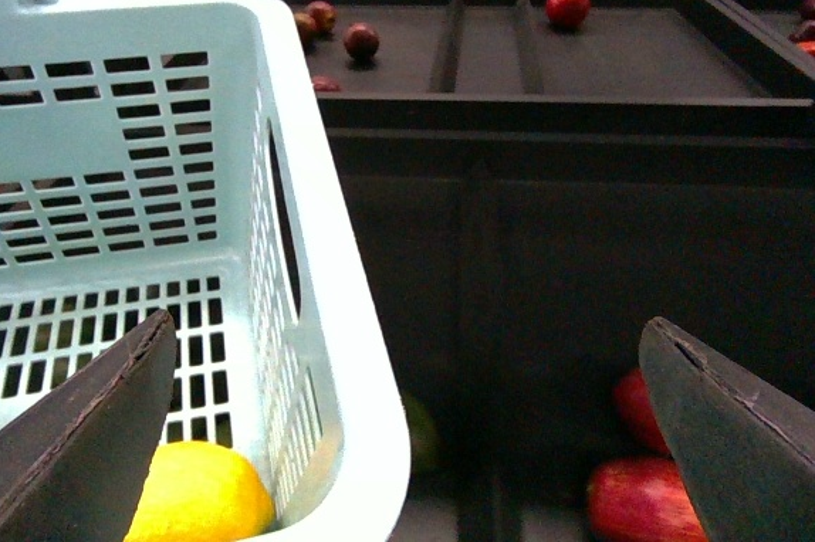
Give the lateral move that would center the gripper on the lemon at pixel (236,510).
[a] right by 6.0 cm
[b] left by 6.0 cm
[b] left by 6.0 cm
Along the approach vector, what's the offset from the TCP to the lemon at pixel (236,510)?
[a] 12.9 cm
[b] 9.1 cm
[c] 6.4 cm
[d] 4.5 cm
[c] 6.4 cm
From the wrist camera's point of view, how high or low is the lemon at pixel (236,510) relative to the gripper's aim?
[a] down by 15.6 cm
[b] up by 15.6 cm
[a] down by 15.6 cm
